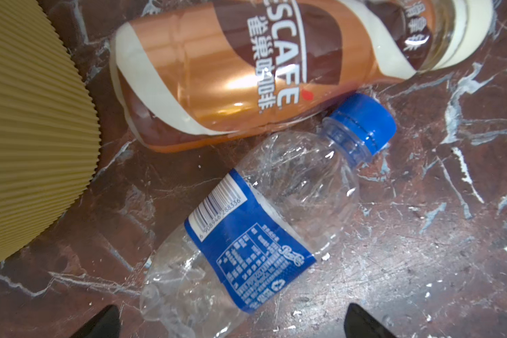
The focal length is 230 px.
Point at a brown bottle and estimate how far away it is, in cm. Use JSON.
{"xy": [227, 69], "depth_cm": 8.9}
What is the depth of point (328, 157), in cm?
11.9
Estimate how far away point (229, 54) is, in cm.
8.7
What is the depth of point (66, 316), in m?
0.189
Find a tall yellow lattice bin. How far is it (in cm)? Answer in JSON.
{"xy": [4, 135], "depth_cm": 10.0}
